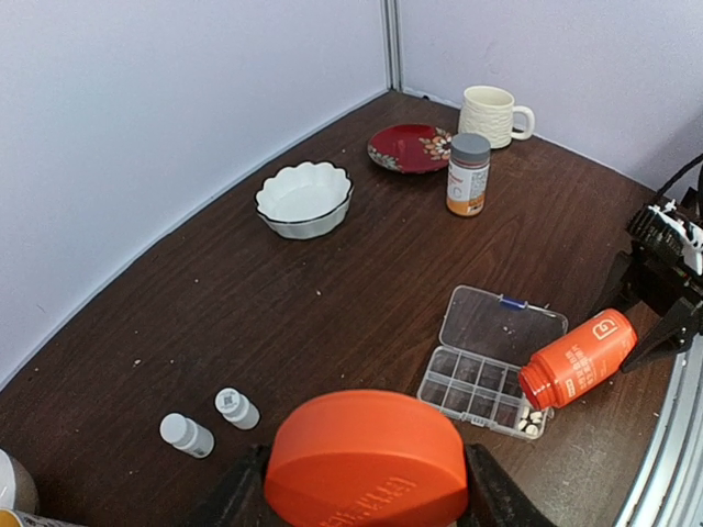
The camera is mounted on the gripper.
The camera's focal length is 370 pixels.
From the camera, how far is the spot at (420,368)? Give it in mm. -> 369 mm.
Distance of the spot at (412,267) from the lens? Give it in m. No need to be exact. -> 0.45 m.
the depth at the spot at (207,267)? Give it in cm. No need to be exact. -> 49 cm.
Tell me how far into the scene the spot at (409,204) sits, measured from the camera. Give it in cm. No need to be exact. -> 53 cm.
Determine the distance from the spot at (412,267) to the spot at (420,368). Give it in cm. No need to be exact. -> 14 cm.
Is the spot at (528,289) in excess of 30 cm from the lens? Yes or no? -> Yes.
